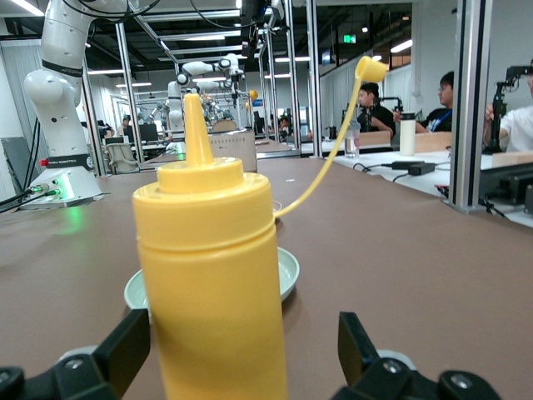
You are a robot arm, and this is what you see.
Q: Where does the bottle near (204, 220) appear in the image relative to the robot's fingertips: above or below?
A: above
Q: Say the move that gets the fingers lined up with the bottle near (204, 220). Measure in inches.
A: 0.5 inches left, then 2.3 inches up
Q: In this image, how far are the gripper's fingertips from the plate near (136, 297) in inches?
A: 9.0 inches
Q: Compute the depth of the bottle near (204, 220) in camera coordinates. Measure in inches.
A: 4.5 inches
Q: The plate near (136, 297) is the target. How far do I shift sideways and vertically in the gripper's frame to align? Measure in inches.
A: 5.1 inches left, then 2.5 inches down
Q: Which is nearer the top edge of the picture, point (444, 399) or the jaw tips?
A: the jaw tips
